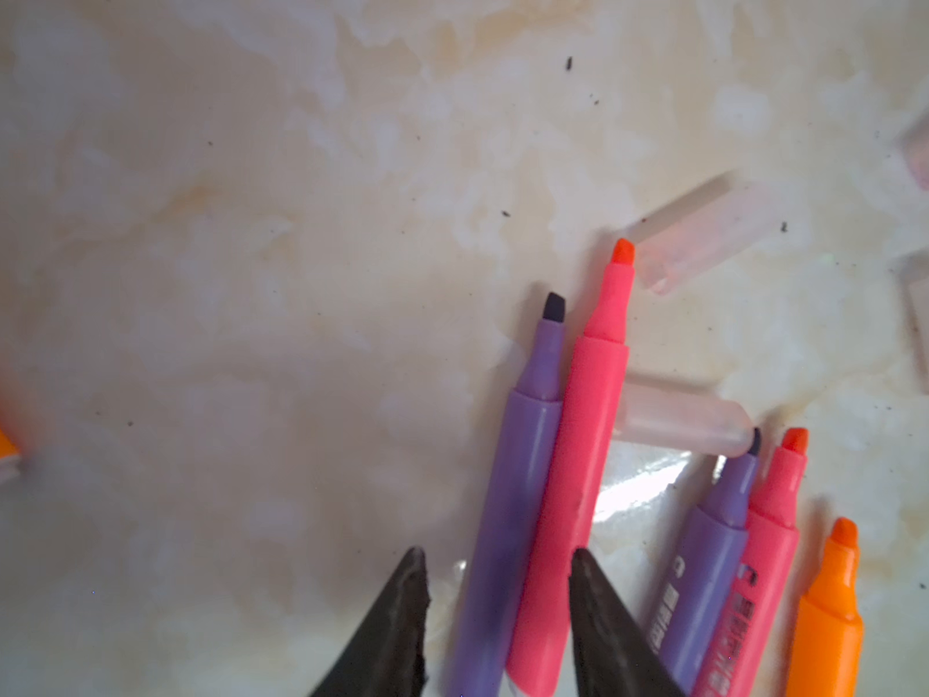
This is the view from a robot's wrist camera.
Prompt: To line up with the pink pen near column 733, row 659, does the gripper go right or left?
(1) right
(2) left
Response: 1

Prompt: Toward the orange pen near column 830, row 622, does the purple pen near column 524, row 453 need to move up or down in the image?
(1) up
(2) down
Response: 2

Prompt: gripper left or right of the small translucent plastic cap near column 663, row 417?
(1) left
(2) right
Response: 1

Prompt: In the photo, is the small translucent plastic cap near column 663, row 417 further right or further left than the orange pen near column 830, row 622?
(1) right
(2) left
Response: 2

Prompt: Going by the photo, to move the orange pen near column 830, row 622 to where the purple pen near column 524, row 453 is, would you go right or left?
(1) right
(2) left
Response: 2

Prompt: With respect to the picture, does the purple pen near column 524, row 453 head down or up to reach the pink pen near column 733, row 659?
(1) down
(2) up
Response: 1

